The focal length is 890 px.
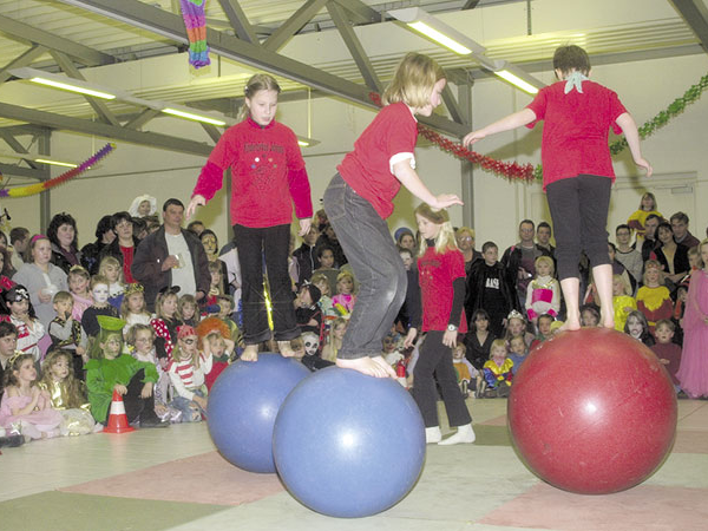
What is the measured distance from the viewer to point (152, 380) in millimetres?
9007

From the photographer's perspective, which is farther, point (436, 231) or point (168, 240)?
point (168, 240)

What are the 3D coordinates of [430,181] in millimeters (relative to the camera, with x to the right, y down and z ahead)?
(1570, -1744, 18417)

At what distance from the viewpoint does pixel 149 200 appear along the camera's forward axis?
1290 centimetres

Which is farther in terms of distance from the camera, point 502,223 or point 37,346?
point 502,223

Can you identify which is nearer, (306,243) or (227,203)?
(306,243)

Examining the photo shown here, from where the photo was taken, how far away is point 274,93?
588 centimetres

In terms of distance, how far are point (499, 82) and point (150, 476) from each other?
13.7 m

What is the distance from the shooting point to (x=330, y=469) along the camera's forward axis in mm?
4264

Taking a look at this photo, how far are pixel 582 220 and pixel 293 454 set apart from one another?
8.00 feet

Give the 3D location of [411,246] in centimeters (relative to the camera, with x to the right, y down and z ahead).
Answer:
(83, -28, 1293)

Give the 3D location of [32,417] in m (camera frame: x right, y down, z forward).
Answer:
(-2.91, 1.37, 7.92)

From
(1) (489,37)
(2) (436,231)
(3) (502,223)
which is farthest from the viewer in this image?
(3) (502,223)

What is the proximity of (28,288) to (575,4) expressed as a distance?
9.18 metres

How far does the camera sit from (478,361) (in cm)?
1183

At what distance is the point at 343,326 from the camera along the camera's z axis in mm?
10956

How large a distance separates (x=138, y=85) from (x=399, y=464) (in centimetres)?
1401

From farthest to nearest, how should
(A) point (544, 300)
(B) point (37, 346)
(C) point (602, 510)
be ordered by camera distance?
(A) point (544, 300) > (B) point (37, 346) > (C) point (602, 510)

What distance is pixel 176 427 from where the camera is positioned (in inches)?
344

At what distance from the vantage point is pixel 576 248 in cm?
551

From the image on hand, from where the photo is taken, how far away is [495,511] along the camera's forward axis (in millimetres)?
4499

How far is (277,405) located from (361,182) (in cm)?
152

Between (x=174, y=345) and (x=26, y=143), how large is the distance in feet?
51.0
